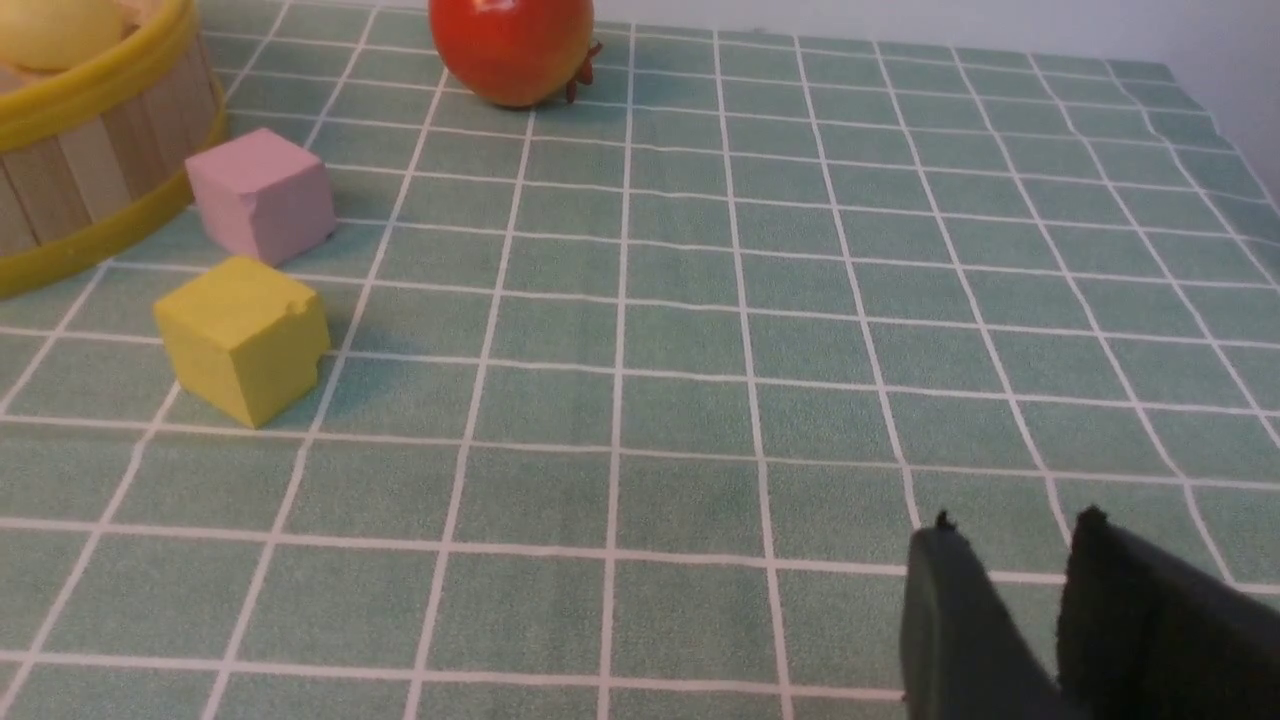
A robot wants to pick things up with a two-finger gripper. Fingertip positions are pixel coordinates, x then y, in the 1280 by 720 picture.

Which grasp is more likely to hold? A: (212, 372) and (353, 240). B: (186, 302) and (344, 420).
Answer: B

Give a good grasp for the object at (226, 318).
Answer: [[157, 359], [270, 422]]

